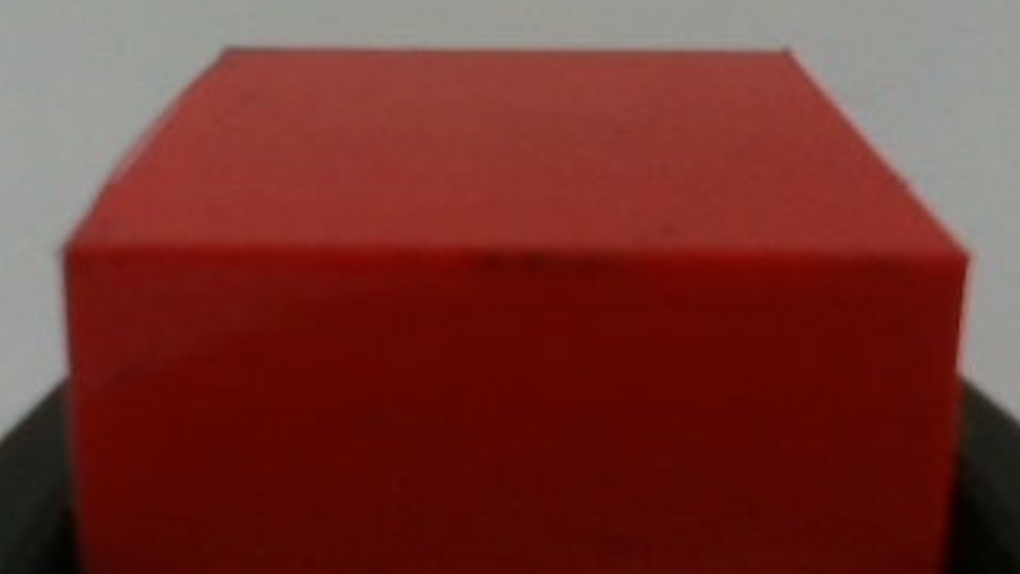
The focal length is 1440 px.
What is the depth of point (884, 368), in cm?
9.3
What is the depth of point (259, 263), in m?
0.081
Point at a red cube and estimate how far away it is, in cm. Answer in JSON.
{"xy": [517, 301], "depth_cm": 8.2}
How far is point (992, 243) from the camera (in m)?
0.202
